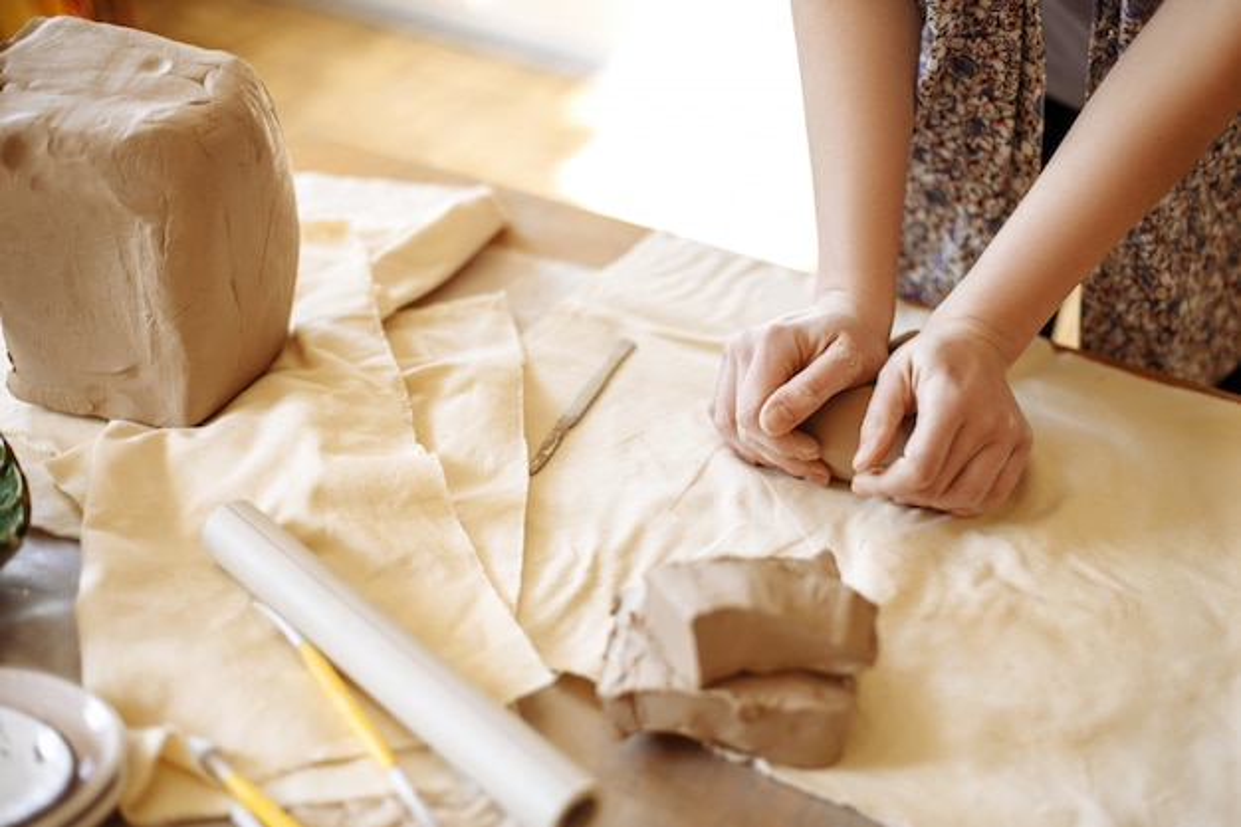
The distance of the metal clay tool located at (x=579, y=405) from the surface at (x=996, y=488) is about 24 centimetres.
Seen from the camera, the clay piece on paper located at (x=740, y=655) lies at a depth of 90 centimetres.
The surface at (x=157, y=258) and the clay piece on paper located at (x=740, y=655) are 38 centimetres apart.
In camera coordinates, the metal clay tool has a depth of 113 centimetres.
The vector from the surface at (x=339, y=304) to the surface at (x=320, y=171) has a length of 20 centimetres.
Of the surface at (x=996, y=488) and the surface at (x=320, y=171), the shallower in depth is the surface at (x=996, y=488).
